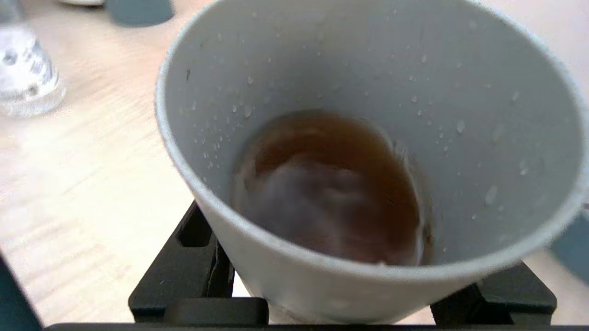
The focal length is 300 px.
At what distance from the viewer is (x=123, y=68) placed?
1.490ft

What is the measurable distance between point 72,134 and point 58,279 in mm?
189

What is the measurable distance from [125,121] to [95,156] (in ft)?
0.21

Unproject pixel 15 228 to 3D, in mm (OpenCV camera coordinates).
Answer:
(-243, 52, 255)

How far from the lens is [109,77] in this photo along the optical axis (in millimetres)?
433

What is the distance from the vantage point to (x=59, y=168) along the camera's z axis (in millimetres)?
307

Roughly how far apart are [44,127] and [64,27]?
31.4 cm

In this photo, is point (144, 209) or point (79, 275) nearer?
point (79, 275)

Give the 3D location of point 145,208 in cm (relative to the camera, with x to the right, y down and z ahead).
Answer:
(-14.1, 3.7, 27.8)

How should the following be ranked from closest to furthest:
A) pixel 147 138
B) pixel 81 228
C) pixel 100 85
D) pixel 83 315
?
pixel 83 315 → pixel 81 228 → pixel 147 138 → pixel 100 85

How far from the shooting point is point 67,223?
26.2 centimetres

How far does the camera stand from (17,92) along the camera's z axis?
0.34 m

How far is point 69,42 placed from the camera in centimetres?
50.1

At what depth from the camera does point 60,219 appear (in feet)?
0.87

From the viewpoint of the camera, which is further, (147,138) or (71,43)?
(71,43)

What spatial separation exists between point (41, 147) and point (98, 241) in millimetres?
160

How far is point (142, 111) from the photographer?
382mm
